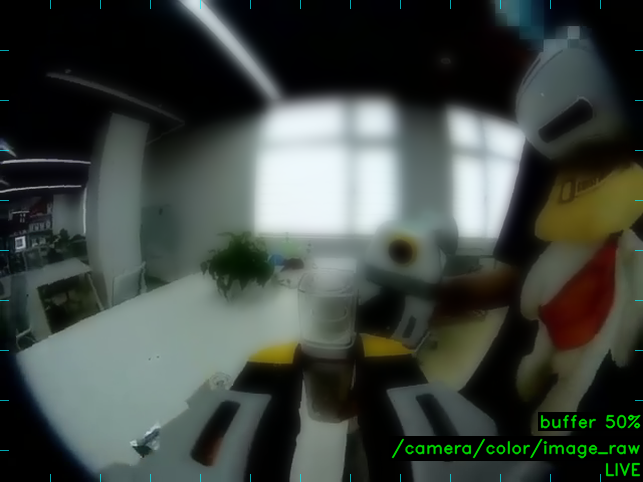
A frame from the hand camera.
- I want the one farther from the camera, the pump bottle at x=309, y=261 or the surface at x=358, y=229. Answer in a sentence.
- Of the pump bottle at x=309, y=261 and the surface at x=358, y=229, the camera is farther from the surface at x=358, y=229.
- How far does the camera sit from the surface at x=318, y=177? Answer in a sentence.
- Judging by eye, the surface at x=318, y=177 is 246 cm from the camera.
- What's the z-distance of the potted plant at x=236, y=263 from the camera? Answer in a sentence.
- The potted plant at x=236, y=263 lies at roughly 95 cm from the camera.
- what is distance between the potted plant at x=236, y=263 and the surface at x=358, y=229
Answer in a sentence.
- Between the potted plant at x=236, y=263 and the surface at x=358, y=229, the distance is 175 cm.
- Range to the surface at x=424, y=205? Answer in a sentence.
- The estimated depth of the surface at x=424, y=205 from the camera is 229 cm.
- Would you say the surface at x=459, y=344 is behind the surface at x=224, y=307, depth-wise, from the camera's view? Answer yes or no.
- yes
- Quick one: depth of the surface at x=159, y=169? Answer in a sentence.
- In camera coordinates, the surface at x=159, y=169 has a depth of 263 cm.
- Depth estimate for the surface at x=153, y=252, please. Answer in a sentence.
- The camera sees the surface at x=153, y=252 at a depth of 273 cm.
